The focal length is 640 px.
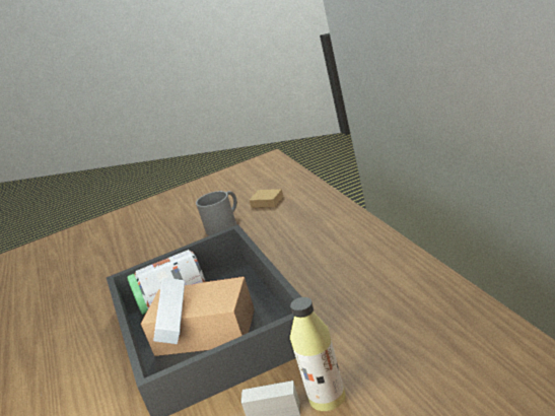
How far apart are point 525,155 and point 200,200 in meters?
0.730

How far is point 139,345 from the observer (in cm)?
118.6

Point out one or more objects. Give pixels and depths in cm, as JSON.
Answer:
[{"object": "box", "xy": [205, 317], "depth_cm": 108.7}, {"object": "jar", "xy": [167, 268], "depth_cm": 124.8}, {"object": "mug", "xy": [217, 212], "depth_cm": 150.1}]

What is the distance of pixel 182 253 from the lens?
4.211 feet

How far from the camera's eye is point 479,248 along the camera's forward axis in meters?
1.561

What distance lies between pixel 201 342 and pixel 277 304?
166mm

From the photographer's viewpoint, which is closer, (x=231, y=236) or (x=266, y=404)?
(x=266, y=404)

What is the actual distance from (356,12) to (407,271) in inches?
31.94

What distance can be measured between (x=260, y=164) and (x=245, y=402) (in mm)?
1040

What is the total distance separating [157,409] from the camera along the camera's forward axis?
984mm

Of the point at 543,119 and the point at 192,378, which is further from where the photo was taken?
the point at 543,119

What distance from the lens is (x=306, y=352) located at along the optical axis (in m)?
0.880

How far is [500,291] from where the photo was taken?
1543 millimetres

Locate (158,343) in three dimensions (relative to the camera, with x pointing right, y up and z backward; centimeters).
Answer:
(-21.2, -24.2, -112.8)

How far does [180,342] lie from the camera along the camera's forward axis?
3.676 feet

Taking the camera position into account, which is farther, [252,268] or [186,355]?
[252,268]

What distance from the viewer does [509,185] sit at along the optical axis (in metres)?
1.350

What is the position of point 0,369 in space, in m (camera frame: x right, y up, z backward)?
(-0.546, -0.319, -1.232)
